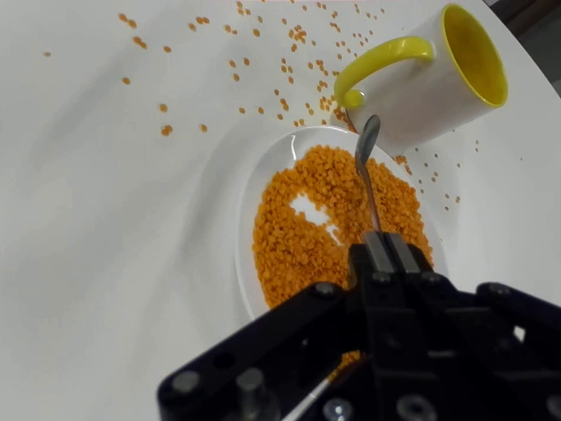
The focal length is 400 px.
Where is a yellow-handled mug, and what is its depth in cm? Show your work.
Location: (418, 102)
Opposite edges: (354, 126), (494, 44)
Size in the image = √((494 − 354)² + (126 − 44)²) = 162 px
Physical size ≈ 12.4 cm
Depth = focal length × physical size ÷ size in the image = 400 × 12.4 ÷ 162 = 30.6 cm
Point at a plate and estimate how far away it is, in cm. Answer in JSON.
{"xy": [244, 251], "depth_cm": 21.6}
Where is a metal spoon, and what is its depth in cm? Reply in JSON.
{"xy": [367, 140], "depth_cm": 24.7}
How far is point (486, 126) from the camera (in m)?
0.490
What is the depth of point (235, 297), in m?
0.217
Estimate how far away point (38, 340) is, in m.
0.160
